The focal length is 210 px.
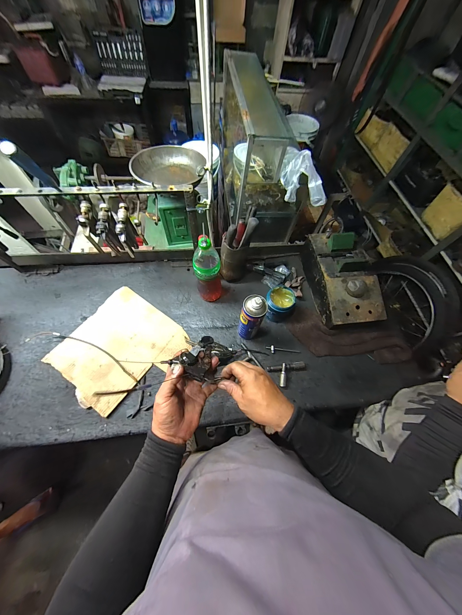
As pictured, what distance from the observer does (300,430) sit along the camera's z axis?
36.0 centimetres

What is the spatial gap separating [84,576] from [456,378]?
64.7 cm

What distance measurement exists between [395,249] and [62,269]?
6.022 ft

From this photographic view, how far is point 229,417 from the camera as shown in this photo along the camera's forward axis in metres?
0.608

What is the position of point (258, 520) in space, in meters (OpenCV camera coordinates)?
(0.033, 0.253, 0.253)

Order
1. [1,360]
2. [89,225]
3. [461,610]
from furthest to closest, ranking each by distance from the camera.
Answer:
[1,360]
[89,225]
[461,610]

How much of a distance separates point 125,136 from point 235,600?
9.674 ft

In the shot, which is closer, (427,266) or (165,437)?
(165,437)

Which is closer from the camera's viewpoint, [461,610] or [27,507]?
[461,610]

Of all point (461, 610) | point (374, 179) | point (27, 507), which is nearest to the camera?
point (461, 610)

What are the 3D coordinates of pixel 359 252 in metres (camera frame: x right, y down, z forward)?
(0.449, -0.192, 0.743)

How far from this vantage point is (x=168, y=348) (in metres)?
0.677

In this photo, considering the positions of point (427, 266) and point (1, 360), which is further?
point (427, 266)

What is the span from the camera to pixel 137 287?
781mm

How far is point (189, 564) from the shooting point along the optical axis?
215mm

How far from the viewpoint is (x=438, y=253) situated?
118.2 cm

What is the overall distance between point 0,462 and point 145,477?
154.3 cm

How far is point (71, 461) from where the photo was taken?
1248mm

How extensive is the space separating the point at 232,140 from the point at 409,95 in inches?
46.46

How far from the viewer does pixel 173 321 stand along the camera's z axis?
2.357 feet

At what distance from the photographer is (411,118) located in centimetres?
130.5

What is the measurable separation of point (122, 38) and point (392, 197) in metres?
2.495

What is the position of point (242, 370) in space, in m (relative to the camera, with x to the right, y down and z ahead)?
(0.022, 0.117, 0.396)
